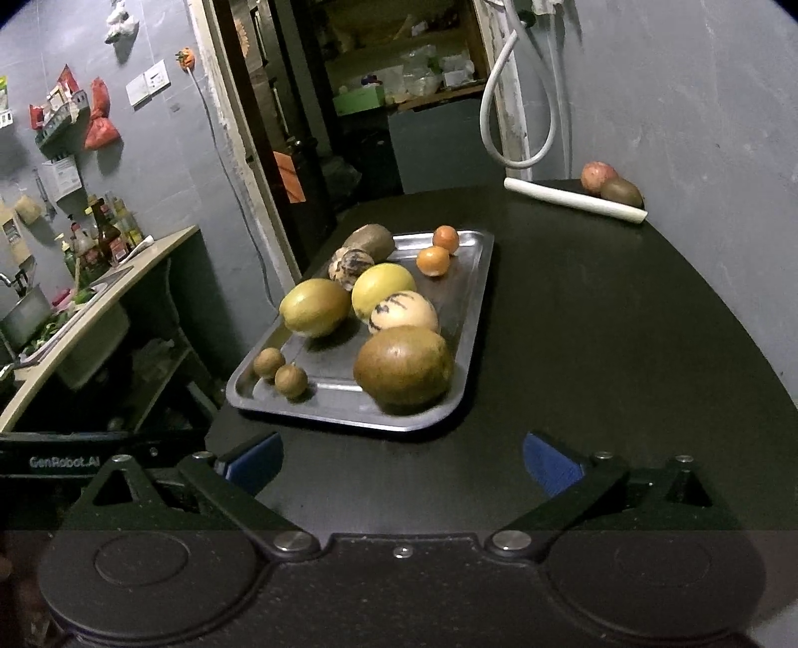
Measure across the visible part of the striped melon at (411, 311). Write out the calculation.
True size: about 4.9 cm
Edges: (371, 312), (435, 311)
Apparent size = sqrt((435 - 371)^2 + (312 - 311)^2) = 64 px
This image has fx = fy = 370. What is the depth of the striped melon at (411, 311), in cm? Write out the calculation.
Depth = focal length * true size / apparent size = 370 * 4.9 / 64 = 28.3 cm
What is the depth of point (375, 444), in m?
0.245
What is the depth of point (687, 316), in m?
0.268
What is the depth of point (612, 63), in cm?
37.2
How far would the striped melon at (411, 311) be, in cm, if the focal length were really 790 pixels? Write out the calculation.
Depth = focal length * true size / apparent size = 790 * 4.9 / 64 = 60.5 cm
